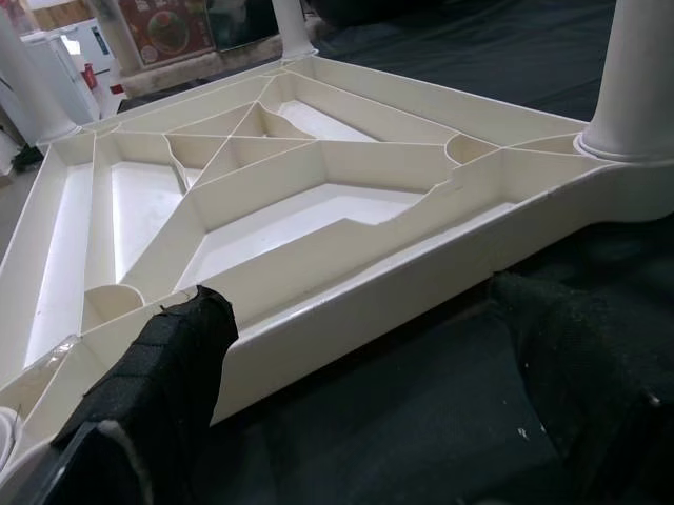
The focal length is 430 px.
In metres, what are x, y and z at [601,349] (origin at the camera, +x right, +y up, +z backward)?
(0.041, -0.015, -0.066)

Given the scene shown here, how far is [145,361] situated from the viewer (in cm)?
6.8

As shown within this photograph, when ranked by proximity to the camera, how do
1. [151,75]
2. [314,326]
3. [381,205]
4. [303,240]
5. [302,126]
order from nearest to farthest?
[314,326] → [303,240] → [381,205] → [302,126] → [151,75]

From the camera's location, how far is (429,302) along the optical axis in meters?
0.155

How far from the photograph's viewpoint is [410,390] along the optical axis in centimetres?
15.6

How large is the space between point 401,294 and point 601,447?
0.086 meters

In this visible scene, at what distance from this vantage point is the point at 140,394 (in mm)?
62

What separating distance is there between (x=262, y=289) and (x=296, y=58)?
43.3cm

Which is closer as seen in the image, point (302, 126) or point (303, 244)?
point (303, 244)

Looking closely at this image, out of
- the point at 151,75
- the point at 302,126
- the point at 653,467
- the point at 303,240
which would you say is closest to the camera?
the point at 653,467

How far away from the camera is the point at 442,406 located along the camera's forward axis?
15.0cm

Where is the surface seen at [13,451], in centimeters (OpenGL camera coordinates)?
(-9.0, -5.4, -11.6)

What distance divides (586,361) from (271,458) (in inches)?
4.47

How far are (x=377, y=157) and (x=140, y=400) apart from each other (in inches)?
8.40

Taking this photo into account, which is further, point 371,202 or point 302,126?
point 302,126

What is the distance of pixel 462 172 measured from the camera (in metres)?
0.191

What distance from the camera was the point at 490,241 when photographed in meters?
0.154

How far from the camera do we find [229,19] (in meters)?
0.925

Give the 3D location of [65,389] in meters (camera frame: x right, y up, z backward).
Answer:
(-0.088, -0.043, -0.134)

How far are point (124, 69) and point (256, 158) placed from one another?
0.862 m

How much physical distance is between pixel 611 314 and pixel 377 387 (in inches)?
4.01

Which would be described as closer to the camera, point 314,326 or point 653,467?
point 653,467

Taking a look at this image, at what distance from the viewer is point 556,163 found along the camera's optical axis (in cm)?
19.4
